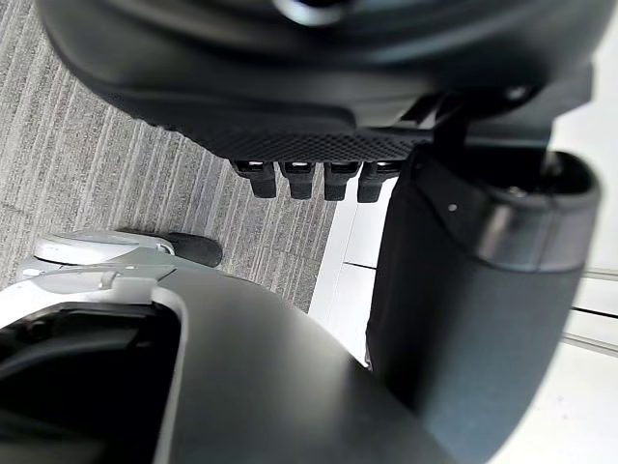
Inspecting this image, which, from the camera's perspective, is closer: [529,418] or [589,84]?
[589,84]

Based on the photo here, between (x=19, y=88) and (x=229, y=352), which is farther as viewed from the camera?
(x=19, y=88)

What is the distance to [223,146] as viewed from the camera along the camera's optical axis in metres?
0.086

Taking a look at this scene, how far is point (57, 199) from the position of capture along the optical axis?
46.1 cm

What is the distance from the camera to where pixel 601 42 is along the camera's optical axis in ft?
0.145

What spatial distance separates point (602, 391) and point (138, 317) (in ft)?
1.135

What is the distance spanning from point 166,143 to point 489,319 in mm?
606

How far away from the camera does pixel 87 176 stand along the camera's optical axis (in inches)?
18.77

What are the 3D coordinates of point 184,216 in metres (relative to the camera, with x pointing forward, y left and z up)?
(0.548, 0.262, 0.058)

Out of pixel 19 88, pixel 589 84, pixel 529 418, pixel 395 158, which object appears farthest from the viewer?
pixel 19 88

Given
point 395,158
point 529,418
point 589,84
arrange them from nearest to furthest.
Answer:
1. point 589,84
2. point 395,158
3. point 529,418

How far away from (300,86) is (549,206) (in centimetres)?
4.1

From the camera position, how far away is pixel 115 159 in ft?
1.615

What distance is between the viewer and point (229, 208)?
58.5 cm

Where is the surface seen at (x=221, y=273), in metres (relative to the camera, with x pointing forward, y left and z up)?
(0.084, 0.029, -0.008)

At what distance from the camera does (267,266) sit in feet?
2.073

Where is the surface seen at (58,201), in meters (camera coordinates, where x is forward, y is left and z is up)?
(0.461, 0.428, 0.073)

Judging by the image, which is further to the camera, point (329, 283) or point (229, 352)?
point (329, 283)

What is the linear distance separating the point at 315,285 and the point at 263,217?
204 mm

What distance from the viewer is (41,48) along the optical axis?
1.415 ft

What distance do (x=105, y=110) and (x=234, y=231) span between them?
0.290m

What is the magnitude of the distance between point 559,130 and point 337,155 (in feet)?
1.164

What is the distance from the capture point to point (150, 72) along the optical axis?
0.046m
